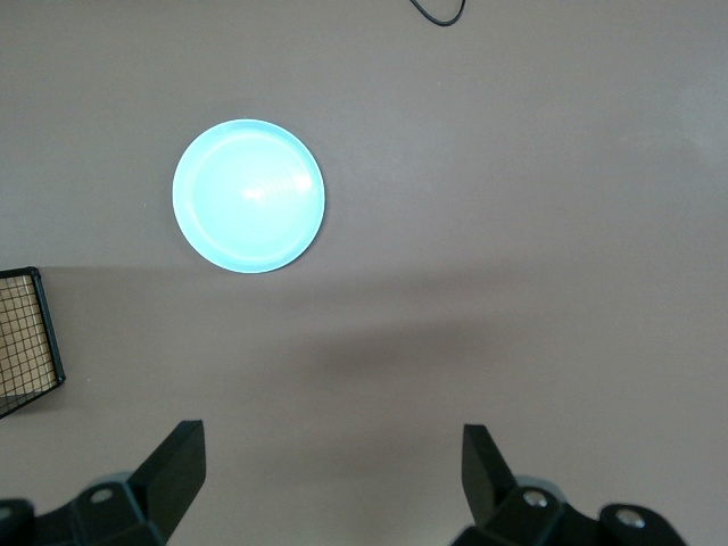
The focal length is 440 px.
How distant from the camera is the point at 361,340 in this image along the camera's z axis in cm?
57.8

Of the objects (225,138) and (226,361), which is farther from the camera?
(226,361)

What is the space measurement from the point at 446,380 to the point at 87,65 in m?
0.60

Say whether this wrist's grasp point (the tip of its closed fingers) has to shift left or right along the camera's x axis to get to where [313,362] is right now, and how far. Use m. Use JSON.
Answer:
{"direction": "left", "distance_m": 0.060}

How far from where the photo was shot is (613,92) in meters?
0.54

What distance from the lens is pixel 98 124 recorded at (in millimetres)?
537

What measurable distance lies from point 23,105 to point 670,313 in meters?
0.86

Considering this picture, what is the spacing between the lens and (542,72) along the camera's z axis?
539mm

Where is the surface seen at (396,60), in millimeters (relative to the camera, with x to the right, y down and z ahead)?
(36, -261, 534)

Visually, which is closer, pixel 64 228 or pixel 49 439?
pixel 64 228

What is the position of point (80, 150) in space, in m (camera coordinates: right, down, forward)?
(-0.356, -0.154, 0.541)

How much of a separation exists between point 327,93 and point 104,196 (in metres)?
0.31

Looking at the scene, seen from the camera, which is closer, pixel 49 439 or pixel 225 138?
pixel 225 138

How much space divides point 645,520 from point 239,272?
0.53 metres

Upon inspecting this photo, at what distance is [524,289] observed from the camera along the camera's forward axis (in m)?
0.57

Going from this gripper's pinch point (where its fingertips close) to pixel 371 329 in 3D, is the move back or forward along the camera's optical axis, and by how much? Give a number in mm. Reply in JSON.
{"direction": "forward", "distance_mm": 413}

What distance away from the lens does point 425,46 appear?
1.746 ft

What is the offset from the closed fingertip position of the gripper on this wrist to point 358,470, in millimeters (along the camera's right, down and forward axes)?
(0, 209, 438)

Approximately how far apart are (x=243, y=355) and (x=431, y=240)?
0.942 feet

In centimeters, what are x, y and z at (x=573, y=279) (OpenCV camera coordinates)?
(27.1, 0.6, 57.3)

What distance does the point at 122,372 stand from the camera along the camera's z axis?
22.79 inches

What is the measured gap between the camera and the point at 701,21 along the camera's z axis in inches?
21.03

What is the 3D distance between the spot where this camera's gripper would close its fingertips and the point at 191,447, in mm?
51

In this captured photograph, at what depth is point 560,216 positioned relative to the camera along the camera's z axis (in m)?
0.56

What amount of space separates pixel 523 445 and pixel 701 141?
45.7cm
